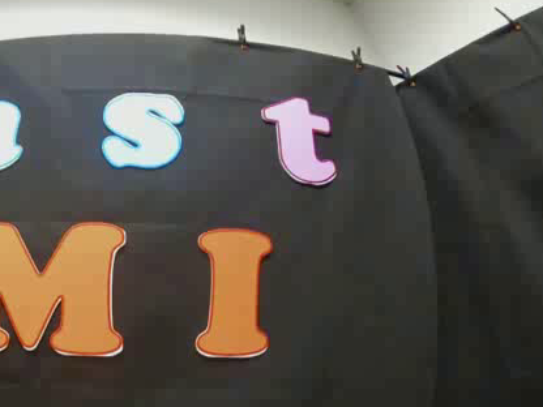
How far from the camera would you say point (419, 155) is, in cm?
The camera is separated from point (419, 155) by 121.2 centimeters.
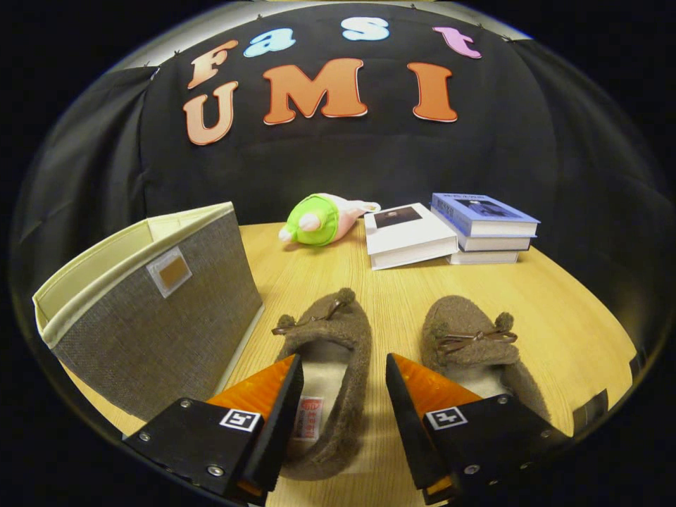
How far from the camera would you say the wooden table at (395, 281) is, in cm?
The camera is separated from the wooden table at (395, 281) by 35.2 centimeters.
